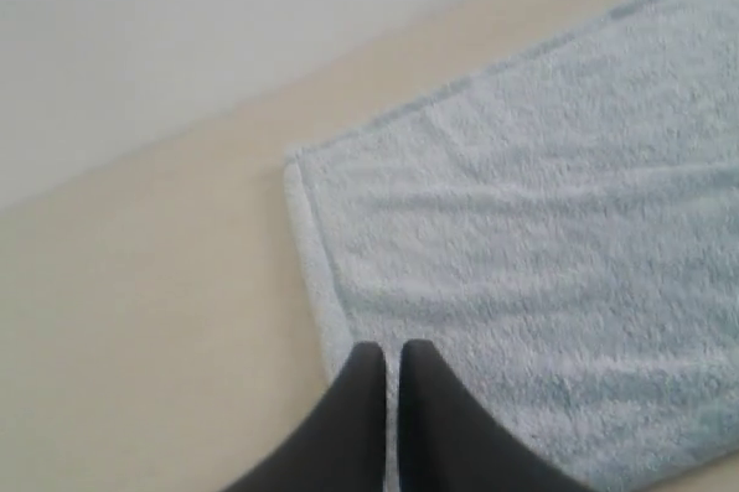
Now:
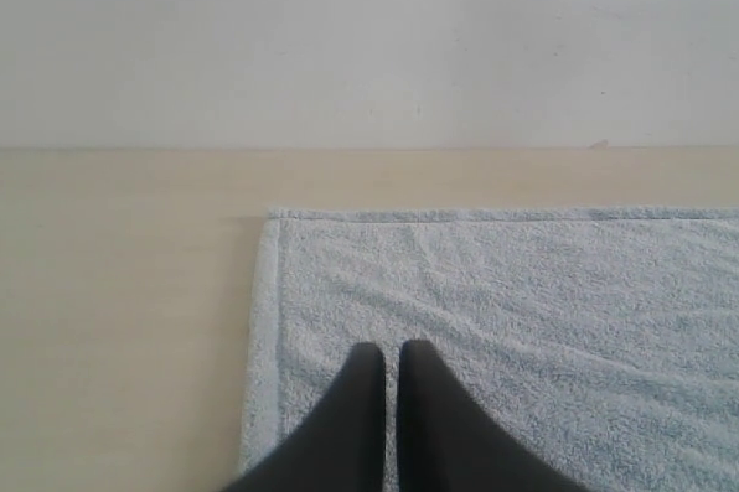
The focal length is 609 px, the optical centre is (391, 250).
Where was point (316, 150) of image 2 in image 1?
[309, 73]
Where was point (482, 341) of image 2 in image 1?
[534, 202]
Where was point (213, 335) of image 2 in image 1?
[274, 298]
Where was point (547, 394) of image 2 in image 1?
[618, 230]
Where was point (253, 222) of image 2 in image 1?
[273, 174]
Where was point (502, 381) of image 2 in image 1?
[567, 234]
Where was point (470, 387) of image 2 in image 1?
[536, 253]
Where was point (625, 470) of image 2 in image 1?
[726, 276]
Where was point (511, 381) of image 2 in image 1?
[576, 231]
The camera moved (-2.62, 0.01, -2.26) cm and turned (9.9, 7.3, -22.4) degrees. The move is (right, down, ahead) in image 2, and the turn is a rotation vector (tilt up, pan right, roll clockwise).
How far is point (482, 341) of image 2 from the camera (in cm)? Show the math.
Same point in image 1: (534, 202)
Lens distortion: small
Without the rotation = (534, 202) rotated by (-9.9, -7.3, 22.4) degrees = (444, 347)
Disparity in x = 444 − 482 = -38 px
Pixels from centre = 444 − 391 = 53 px
Depth = (focal length × move right − pixels from centre × move ahead) / disparity = (609 × (-2.62) − 53 × (-2.26)) / (-38) = (-1595.58 − (-119.78)) / (-38) = -1475.8 / (-38) = 38.8 cm
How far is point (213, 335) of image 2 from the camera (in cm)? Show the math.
Same point in image 1: (274, 298)
Lens distortion: small
Without the rotation = (274, 298) rotated by (-9.9, -7.3, 22.4) degrees = (158, 340)
Disparity in x = 158 − 213 = -55 px
Pixels from centre = 158 − 391 = -233 px
Depth = (focal length × move right − pixels from centre × move ahead) / disparity = (609 × (-2.62) − (-233) × (-2.26)) / (-55) = (-1595.58 − 526.58) / (-55) = -2122.16 / (-55) = 38.6 cm
